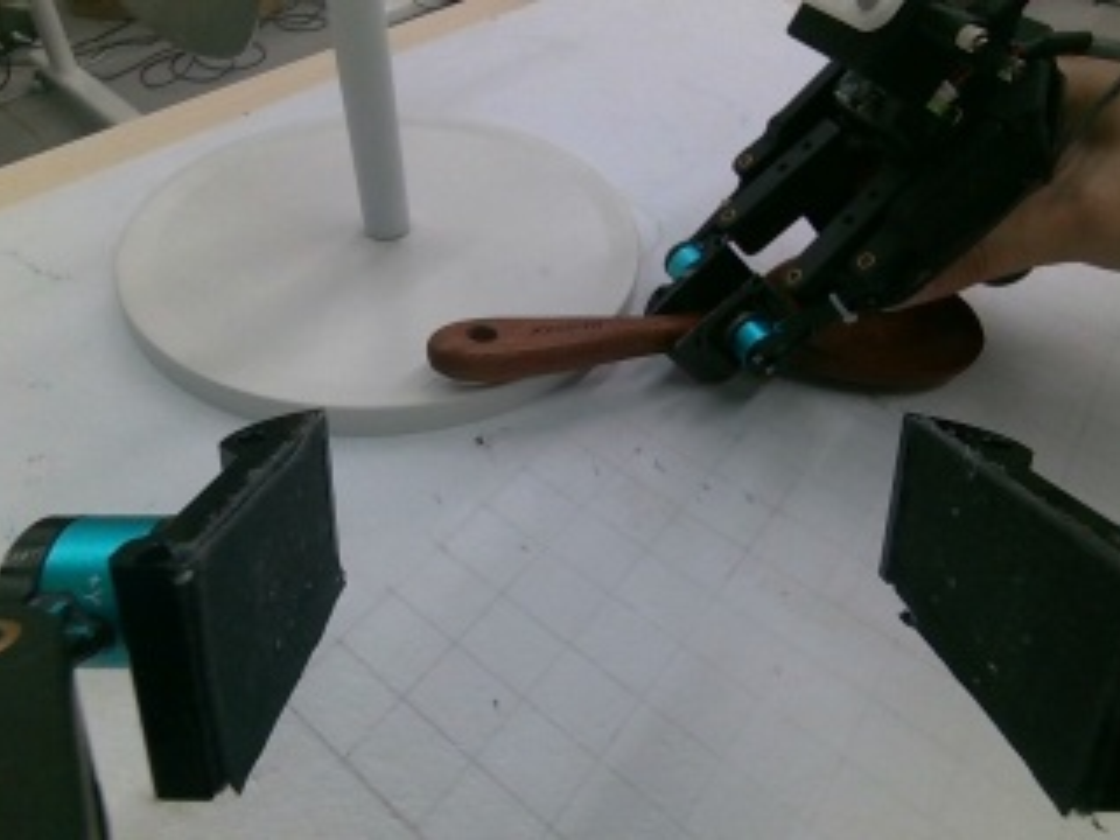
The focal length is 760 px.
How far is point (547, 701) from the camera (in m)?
0.193
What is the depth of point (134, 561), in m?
0.066
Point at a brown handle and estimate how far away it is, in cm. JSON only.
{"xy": [491, 351], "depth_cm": 24.2}
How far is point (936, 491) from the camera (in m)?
0.093
